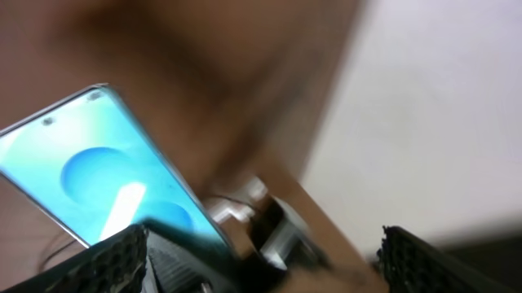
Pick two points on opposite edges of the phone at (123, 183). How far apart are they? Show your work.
True size ≈ 6.7 cm
Edges: (65, 228), (161, 155)
Size in pixels = √((161 − 65)² + (228 − 155)²) = 121 px
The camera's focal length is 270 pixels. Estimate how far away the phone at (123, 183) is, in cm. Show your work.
Depth = focal length × true size / size in pixels = 270 × 6.7 / 121 = 15.0 cm
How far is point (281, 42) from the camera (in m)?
0.330
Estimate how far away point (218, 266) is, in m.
0.185
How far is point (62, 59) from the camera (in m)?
0.189
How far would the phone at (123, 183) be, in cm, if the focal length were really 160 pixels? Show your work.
Depth = focal length × true size / size in pixels = 160 × 6.7 / 121 = 8.9 cm
